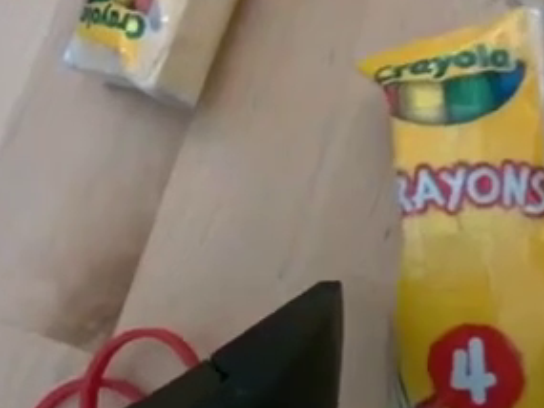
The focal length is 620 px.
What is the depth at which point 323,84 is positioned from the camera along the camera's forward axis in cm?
13.6

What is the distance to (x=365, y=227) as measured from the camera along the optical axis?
12.5 centimetres

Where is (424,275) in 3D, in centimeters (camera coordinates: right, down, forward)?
(2.4, 1.1, 9.4)

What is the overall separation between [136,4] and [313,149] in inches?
1.77

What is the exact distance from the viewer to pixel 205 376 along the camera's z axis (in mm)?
73

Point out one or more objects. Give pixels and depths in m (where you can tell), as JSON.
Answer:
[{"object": "crayon pack", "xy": [480, 292], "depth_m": 0.090}, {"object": "red rubber band", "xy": [98, 380]}]

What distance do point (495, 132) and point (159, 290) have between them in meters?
0.08

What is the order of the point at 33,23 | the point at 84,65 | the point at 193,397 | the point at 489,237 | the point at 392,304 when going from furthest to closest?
the point at 33,23
the point at 84,65
the point at 392,304
the point at 489,237
the point at 193,397

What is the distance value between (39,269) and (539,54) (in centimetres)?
11.8

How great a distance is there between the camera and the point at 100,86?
0.519 ft

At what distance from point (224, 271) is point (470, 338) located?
6.0 cm

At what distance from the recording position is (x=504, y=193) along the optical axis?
9.1 cm

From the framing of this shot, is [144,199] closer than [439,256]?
No

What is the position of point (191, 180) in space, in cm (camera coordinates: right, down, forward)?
(-1.7, -0.5, 14.3)

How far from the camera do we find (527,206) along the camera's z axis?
91 millimetres

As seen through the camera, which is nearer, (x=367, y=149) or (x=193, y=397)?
(x=193, y=397)

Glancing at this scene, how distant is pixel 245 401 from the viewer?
0.07m

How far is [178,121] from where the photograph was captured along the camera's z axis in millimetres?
148
